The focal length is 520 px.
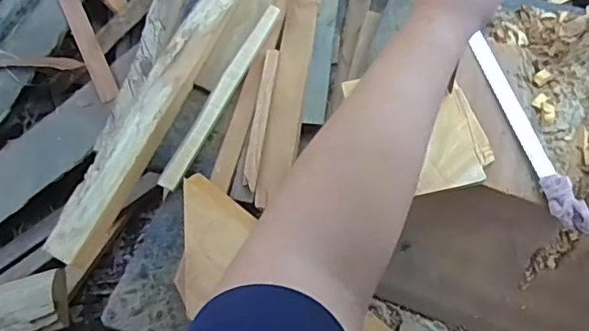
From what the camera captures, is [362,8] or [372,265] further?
[362,8]

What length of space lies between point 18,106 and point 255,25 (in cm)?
82.5

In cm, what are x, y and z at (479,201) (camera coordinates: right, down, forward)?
(20.2, 3.8, 56.5)

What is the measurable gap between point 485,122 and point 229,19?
43.0 centimetres

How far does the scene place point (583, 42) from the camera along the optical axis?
2.108 feet

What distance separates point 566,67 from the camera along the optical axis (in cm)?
62.6

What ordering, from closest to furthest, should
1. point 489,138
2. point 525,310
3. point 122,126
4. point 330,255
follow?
point 330,255 < point 489,138 < point 525,310 < point 122,126

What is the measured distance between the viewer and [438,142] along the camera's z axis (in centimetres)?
56.3

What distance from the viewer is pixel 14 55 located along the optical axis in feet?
4.259

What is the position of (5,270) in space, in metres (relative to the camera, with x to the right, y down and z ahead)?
(-0.663, 0.236, 1.278)

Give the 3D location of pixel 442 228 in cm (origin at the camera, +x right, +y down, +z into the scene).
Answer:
(17.1, 7.1, 60.1)

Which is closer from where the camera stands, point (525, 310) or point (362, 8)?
point (525, 310)

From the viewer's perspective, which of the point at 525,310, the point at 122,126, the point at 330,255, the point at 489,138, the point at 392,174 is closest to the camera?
the point at 330,255

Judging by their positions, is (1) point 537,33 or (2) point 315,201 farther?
(1) point 537,33

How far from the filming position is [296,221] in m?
0.285

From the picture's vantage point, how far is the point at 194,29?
793 millimetres

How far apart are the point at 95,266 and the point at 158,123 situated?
0.677 m

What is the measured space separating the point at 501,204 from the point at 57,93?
49.24 inches

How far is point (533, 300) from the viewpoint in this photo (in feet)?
2.005

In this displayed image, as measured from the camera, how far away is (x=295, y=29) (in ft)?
2.589

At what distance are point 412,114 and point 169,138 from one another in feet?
1.645

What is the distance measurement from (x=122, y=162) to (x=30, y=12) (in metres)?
0.805

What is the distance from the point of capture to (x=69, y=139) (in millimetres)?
1293
